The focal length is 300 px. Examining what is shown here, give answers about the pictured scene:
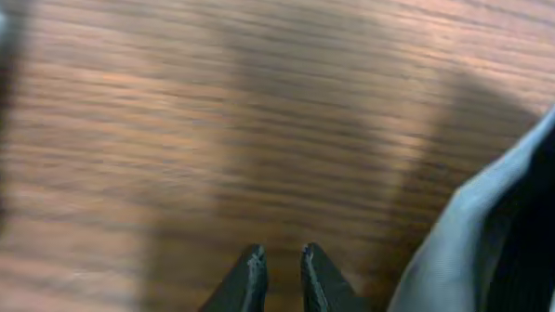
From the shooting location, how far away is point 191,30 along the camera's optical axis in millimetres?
123

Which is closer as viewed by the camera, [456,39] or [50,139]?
[50,139]

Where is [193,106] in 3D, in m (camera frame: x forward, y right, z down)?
(0.114, -0.031, -0.019)

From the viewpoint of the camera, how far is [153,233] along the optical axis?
0.101 metres

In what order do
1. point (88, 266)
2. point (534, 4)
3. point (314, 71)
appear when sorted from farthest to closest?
point (534, 4) → point (314, 71) → point (88, 266)

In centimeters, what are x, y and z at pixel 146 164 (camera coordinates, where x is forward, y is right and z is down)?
(10.7, -4.6, 0.3)

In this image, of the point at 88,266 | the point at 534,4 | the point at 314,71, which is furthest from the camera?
the point at 534,4

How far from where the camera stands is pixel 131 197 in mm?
104

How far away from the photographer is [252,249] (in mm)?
88

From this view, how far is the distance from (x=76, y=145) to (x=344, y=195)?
97mm

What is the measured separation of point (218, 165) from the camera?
10.9cm

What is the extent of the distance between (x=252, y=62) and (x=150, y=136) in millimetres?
49

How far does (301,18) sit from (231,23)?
30mm

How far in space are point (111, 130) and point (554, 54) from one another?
0.196 m

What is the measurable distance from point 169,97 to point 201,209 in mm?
44

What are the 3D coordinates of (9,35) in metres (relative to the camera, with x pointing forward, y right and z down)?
(0.115, -0.101, -0.046)

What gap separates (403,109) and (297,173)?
53mm

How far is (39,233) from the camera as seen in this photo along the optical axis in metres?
0.098

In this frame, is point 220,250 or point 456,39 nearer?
point 220,250

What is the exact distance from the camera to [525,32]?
13.9 centimetres

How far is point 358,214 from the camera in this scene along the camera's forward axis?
10.9cm

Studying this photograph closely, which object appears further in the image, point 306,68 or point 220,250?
point 306,68

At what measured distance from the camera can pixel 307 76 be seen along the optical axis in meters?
0.122
